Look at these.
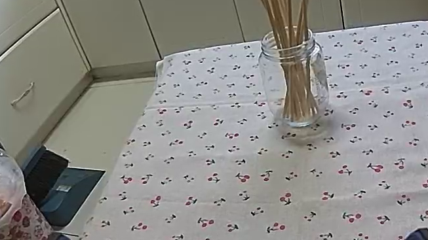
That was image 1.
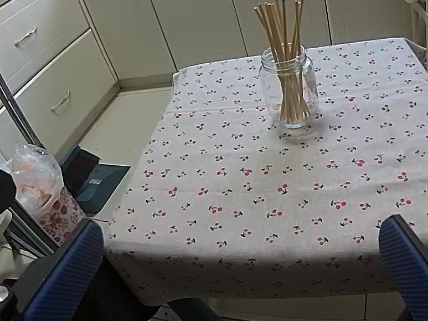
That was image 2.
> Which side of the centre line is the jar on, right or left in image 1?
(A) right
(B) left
(A) right
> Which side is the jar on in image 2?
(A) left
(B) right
(B) right
